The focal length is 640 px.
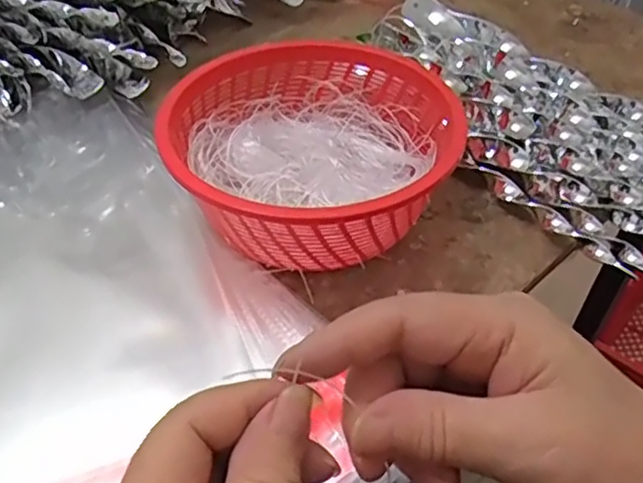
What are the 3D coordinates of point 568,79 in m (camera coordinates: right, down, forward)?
(0.196, -0.128, 0.511)

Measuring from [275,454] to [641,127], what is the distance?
0.40 metres

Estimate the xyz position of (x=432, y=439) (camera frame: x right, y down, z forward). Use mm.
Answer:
(34, 60, 196)

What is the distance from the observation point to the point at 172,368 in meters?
0.34

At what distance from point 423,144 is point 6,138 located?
0.32 m

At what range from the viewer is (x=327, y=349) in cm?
20.4

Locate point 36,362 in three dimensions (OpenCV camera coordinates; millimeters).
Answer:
(-151, 64, 342)

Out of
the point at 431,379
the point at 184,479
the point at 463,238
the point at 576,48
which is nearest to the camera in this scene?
the point at 184,479

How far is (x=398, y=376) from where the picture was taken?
0.22 meters

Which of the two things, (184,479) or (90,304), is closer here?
(184,479)

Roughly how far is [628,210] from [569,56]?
0.23 metres

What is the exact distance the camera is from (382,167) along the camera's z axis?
0.44 m

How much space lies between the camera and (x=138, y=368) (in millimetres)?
342

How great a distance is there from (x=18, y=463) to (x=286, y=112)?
0.28m

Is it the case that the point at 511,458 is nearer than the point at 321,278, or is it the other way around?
the point at 511,458

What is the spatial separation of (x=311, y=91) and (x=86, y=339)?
0.771 feet

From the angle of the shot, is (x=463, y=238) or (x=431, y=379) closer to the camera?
(x=431, y=379)

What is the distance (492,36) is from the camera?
543mm

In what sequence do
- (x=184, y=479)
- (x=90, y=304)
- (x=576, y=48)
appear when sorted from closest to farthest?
(x=184, y=479)
(x=90, y=304)
(x=576, y=48)

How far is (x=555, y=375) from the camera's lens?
197mm

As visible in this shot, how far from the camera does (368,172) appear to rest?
430 millimetres

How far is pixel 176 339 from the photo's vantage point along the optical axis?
353mm

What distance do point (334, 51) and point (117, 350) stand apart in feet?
0.81
